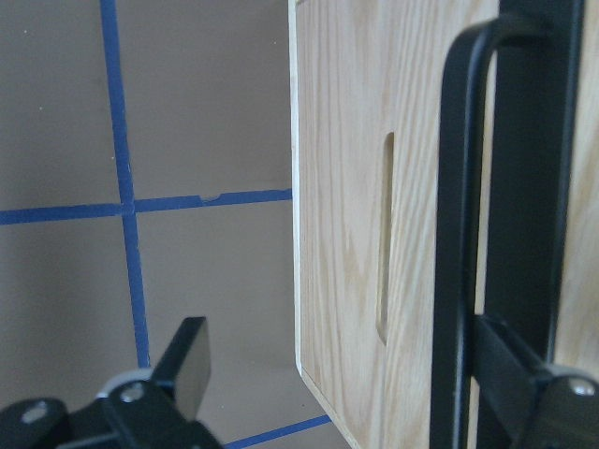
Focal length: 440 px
How far left or right should I steer the arm to line up with the bar at 460,235? (in millimeters) Return JSON. Use signs: + is right.
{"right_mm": 33}

Which way, up or down in its own camera frame, should the end effector shift to point directly at the bar at 460,235? Return JSON.
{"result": "up"}

